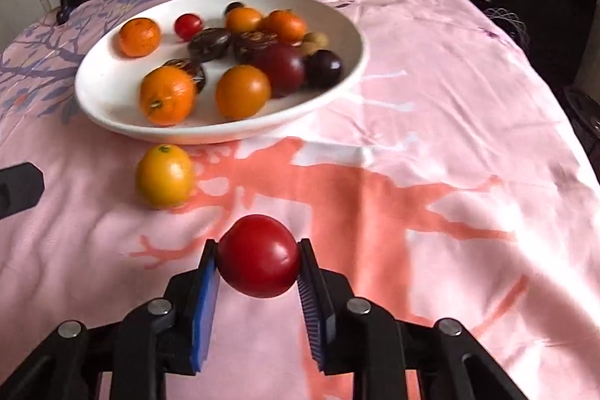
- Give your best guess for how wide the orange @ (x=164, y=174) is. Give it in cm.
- 3.5 centimetres
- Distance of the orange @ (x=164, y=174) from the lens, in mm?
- 161 millimetres
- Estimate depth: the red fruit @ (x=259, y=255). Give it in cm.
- 10.3 centimetres
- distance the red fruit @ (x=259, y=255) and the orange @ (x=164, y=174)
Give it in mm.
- 81 millimetres
